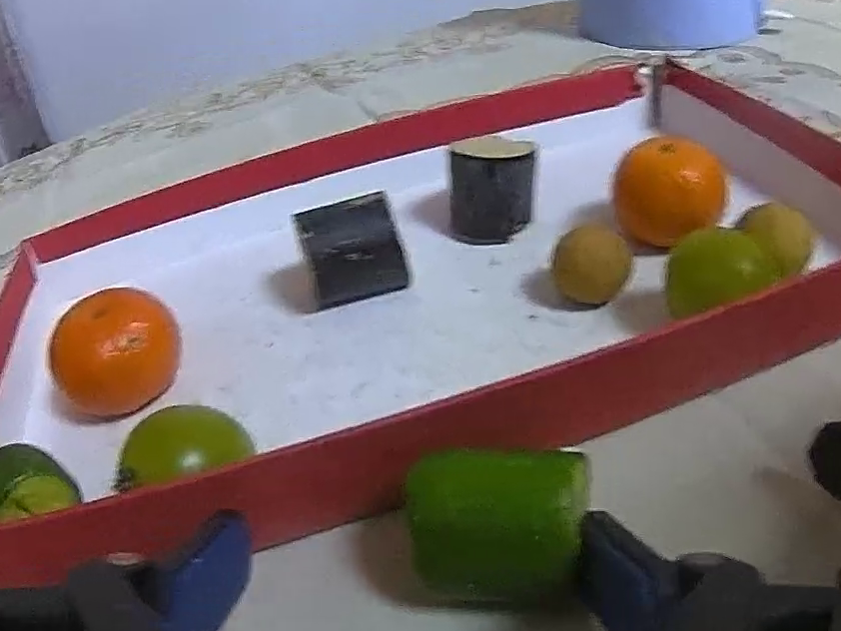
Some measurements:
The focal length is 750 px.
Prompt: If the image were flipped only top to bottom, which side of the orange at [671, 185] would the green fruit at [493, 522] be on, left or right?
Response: left

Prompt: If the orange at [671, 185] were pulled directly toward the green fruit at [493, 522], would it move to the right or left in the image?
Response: left

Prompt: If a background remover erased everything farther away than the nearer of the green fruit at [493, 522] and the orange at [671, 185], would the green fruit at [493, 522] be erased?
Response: no

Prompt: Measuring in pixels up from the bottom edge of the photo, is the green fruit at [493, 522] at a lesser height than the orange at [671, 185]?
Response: yes

